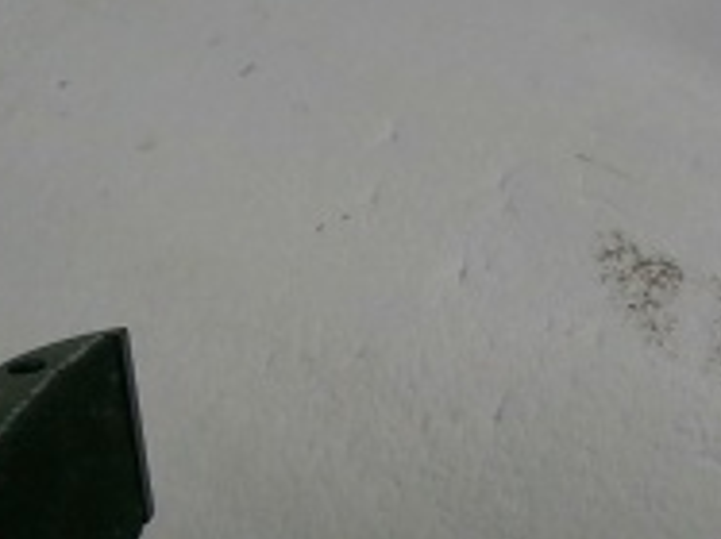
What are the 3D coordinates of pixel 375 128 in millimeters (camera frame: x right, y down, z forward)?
(4, -32, 198)

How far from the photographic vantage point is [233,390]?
0.516 feet

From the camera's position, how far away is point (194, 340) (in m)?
0.17

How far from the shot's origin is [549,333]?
6.32 inches

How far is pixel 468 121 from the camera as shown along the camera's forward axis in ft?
0.65

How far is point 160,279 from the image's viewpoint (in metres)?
0.17

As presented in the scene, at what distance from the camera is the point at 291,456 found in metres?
0.15

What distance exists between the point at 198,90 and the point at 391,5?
56 mm

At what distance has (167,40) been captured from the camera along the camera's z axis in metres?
0.22

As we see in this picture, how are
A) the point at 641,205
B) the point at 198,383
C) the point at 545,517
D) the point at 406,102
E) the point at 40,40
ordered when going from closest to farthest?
the point at 545,517
the point at 198,383
the point at 641,205
the point at 406,102
the point at 40,40

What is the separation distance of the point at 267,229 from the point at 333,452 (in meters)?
0.05

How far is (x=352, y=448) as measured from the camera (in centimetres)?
14.9

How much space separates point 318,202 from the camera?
0.18 m

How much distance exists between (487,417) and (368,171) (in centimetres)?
6.6

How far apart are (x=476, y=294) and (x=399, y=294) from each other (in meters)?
0.01

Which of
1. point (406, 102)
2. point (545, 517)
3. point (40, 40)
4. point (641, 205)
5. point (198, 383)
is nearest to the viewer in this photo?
point (545, 517)

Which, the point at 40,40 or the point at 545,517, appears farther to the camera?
the point at 40,40

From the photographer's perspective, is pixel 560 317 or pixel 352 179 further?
pixel 352 179

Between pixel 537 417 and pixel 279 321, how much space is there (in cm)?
5.3

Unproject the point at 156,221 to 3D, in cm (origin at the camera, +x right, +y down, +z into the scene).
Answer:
(-4.3, -1.0, 18.4)

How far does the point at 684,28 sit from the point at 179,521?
0.17m

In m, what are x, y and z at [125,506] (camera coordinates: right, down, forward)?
(-0.025, 0.025, 0.090)
